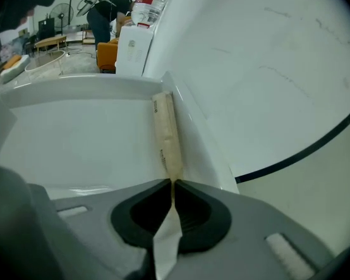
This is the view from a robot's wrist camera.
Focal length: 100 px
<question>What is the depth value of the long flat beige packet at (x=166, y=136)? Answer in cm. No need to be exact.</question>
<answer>approximately 13 centimetres</answer>
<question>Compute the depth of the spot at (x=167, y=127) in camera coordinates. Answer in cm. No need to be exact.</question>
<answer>approximately 13 centimetres</answer>
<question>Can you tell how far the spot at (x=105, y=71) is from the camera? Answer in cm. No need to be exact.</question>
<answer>approximately 93 centimetres</answer>
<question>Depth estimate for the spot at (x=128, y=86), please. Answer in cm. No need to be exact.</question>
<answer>approximately 16 centimetres</answer>
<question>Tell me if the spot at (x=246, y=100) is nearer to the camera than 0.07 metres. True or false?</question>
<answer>false</answer>
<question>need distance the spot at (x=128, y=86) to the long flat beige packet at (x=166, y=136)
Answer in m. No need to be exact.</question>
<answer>approximately 0.13 metres</answer>
